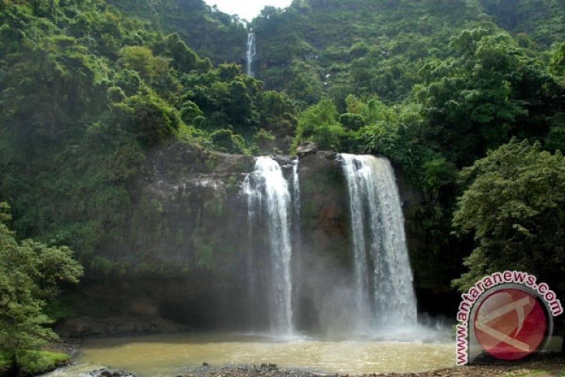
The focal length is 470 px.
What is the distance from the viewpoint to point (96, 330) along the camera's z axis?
22.6 m

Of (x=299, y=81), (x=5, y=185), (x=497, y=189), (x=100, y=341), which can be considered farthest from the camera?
(x=299, y=81)

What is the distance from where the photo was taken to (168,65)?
4562 cm

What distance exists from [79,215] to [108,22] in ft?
91.7

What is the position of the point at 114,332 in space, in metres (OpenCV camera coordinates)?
(-8.12, 6.94, 22.78)

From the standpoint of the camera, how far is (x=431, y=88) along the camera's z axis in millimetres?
29031

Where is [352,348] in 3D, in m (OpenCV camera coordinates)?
(2.77, 6.36, 18.73)

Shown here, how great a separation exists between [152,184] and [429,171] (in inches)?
608

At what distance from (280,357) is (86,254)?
461 inches

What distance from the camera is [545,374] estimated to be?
37.3 feet

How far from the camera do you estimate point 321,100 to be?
3644cm

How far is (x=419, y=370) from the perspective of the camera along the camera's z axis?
48.0 feet

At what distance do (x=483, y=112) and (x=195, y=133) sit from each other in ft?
64.6

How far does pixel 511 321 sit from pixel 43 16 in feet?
137

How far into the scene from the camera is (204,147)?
3122cm

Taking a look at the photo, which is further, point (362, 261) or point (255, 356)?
point (362, 261)

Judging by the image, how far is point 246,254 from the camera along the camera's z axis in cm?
2480

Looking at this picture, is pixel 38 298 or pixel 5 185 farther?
pixel 5 185

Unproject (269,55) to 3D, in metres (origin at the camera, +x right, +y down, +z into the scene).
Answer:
(-1.99, -19.73, 70.06)

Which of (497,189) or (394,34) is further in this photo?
(394,34)

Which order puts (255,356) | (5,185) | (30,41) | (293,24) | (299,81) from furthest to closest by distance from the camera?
(293,24) > (299,81) > (30,41) > (5,185) > (255,356)

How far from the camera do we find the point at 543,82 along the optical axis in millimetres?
27703

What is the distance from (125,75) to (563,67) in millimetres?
29875
